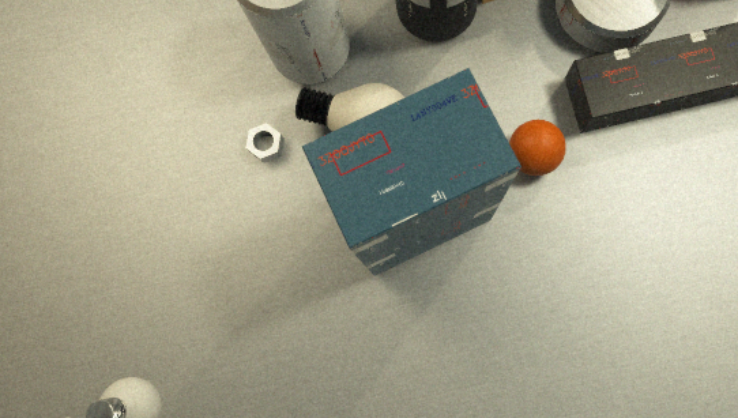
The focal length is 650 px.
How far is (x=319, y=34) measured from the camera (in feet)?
1.510

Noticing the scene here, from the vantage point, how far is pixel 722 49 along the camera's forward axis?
475 millimetres

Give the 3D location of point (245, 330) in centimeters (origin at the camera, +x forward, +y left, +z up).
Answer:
(50.5, 9.4, -9.3)

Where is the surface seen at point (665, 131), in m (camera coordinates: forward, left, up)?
(0.504, -0.235, 0.062)

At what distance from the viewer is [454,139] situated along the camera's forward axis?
0.344 meters

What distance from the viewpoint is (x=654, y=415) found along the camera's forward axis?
46.6cm

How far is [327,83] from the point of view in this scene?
536 millimetres

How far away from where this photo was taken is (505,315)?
489 mm

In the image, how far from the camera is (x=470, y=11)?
503 millimetres

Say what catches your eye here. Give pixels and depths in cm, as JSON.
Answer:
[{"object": "bulb", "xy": [125, 409], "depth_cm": 32.4}]

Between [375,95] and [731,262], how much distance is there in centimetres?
29.8

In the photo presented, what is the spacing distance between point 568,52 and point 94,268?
418mm

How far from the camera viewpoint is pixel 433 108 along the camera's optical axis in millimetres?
348
